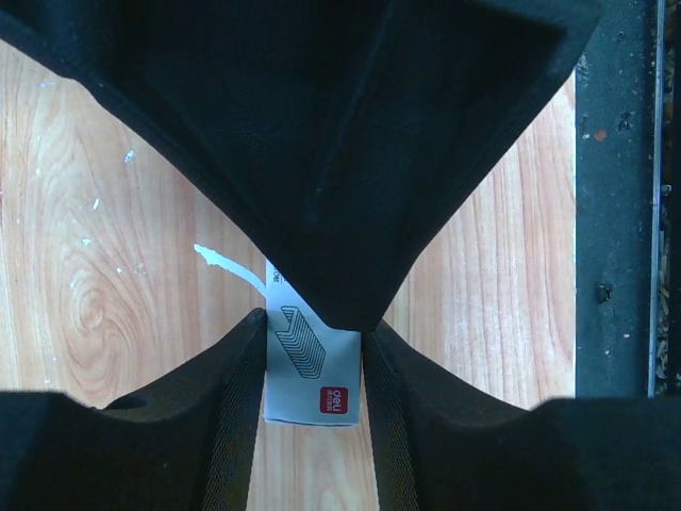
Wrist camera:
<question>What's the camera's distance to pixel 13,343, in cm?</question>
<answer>I'd say 16.6 cm.</answer>
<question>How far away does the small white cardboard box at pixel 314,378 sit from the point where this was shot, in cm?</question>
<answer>It's roughly 13.3 cm from the lens.</answer>
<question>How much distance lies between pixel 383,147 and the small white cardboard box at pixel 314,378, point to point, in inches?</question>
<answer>Around 3.1 in, point to point.</answer>
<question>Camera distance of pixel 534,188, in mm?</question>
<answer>I'd say 146 mm.</answer>
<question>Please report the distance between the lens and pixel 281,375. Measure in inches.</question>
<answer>Close to 5.3 in.</answer>
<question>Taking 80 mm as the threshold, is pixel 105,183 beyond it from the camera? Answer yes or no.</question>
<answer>yes</answer>
